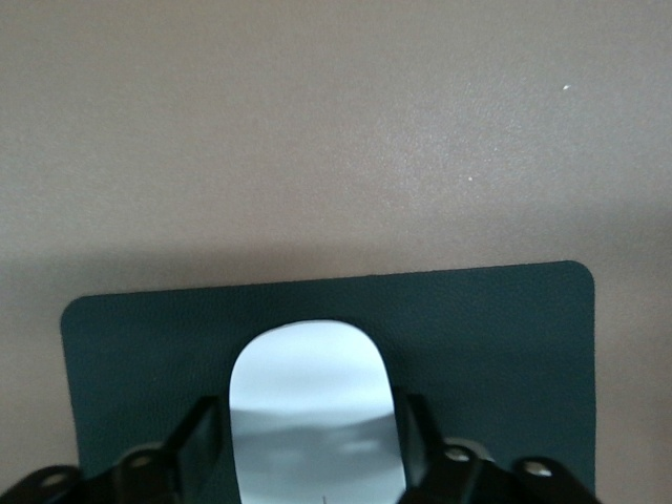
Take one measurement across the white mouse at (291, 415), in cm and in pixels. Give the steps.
Physical size: about 5.9 cm
Edges: (231, 420), (394, 409)
Size in the image = sqrt((394 - 231)^2 + (420 - 409)^2) = 163 px
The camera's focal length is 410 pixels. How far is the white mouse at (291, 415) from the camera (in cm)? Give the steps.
Depth = focal length * physical size / size in the image = 410 * 5.9 / 163 = 14.8 cm
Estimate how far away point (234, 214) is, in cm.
15.0
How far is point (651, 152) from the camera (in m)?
0.15
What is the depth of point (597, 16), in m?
0.15
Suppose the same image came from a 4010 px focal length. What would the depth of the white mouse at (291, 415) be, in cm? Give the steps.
Depth = focal length * physical size / size in the image = 4010 * 5.9 / 163 = 145.1 cm
